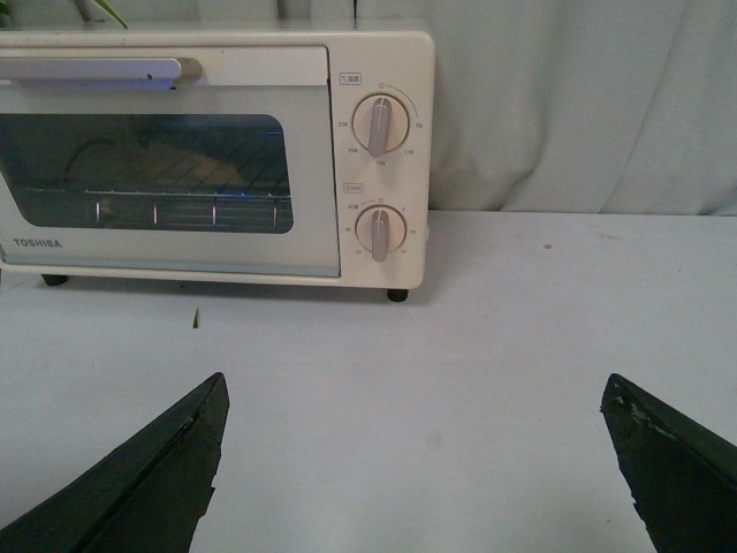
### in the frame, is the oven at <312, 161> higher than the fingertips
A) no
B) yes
B) yes

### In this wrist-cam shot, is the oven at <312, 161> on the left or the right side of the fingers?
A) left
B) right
A) left

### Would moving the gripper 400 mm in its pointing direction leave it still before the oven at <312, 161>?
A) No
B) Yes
A) No

